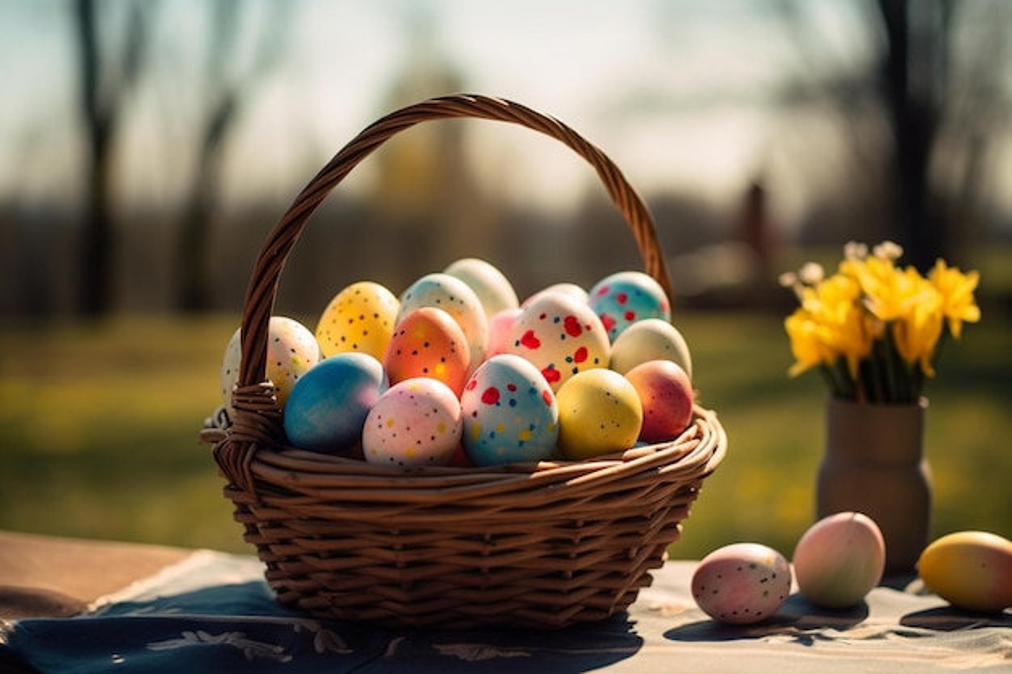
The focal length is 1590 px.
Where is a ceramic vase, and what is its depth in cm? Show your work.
Position in the image: (880, 474)
Edges: (855, 403), (912, 571)
Apparent size = sqrt((912 - 855)^2 + (571 - 403)^2) = 177 px
Real size ≈ 11.5 cm
Depth = focal length * real size / apparent size = 1590 * 11.5 / 177 = 103.3 cm
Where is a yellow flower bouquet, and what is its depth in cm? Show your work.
Position in the image: (877, 322)
Edges: (789, 337), (975, 304)
Apparent size = sqrt((975 - 789)^2 + (337 - 304)^2) = 189 px
Real size ≈ 12.3 cm
Depth = focal length * real size / apparent size = 1590 * 12.3 / 189 = 103.5 cm
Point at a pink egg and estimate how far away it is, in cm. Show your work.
Position in the image: (741, 584)
Edges: (692, 592), (789, 574)
Apparent size = sqrt((789 - 692)^2 + (592 - 574)^2) = 99 px
Real size ≈ 5.6 cm
Depth = focal length * real size / apparent size = 1590 * 5.6 / 99 = 89.9 cm
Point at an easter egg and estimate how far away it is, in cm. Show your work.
Position in the image: (508, 412)
Edges: (505, 354), (511, 463)
Apparent size = sqrt((511 - 505)^2 + (463 - 354)^2) = 109 px
Real size ≈ 5.8 cm
Depth = focal length * real size / apparent size = 1590 * 5.8 / 109 = 84.6 cm
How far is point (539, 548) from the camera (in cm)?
83.4
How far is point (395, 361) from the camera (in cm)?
90.7
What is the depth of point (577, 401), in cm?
87.2
